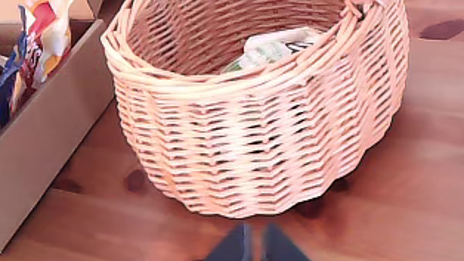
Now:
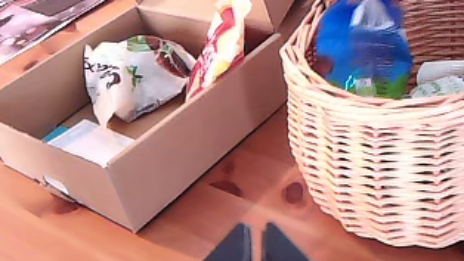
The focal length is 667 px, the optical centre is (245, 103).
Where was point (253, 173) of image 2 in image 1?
[94, 168]
